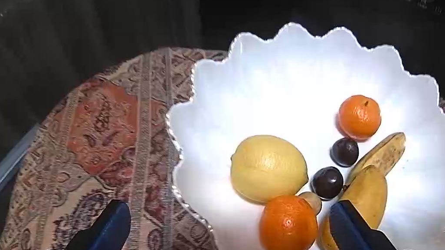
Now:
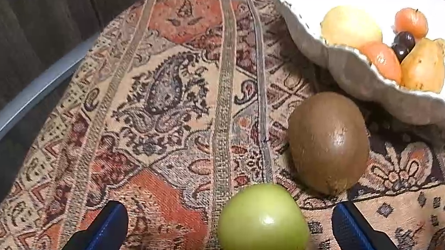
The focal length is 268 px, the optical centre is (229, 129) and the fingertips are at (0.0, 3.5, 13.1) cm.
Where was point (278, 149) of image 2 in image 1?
out of view
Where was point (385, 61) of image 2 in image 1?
[293, 229]
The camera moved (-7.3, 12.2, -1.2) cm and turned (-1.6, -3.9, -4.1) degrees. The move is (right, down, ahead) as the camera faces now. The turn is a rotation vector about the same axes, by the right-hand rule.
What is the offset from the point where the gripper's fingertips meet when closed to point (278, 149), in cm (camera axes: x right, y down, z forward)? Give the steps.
Match in image 1: out of view, so can't triangulate
Estimated depth ≈ 19.1 cm
Right of the camera = (x - centre x) × depth / focal length = (278 - 229) × 19.1 / 268 = 3.5 cm
Down from the camera = (y - centre y) × depth / focal length = (149 - 129) × 19.1 / 268 = 1.4 cm
From the fingertips = (right, down, depth) - fingertips = (3.5, 1.4, 19.1) - (0.0, 3.5, 13.1) = (3.5, -2.1, 6.0) cm
Is that point where the fingertips would close? no
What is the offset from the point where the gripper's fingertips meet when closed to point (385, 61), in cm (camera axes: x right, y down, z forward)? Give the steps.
Match in image 1: (293, 229)
Lens distortion: too large to triangulate
Estimated depth ≈ 18.1 cm
Right of the camera ≈ 12.4 cm
Down from the camera ≈ -5.4 cm
From the fingertips = (right, down, depth) - fingertips = (12.4, -5.4, 18.1) - (0.0, 3.5, 13.1) = (12.4, -8.9, 5.0) cm
Is that point where the fingertips would close? no
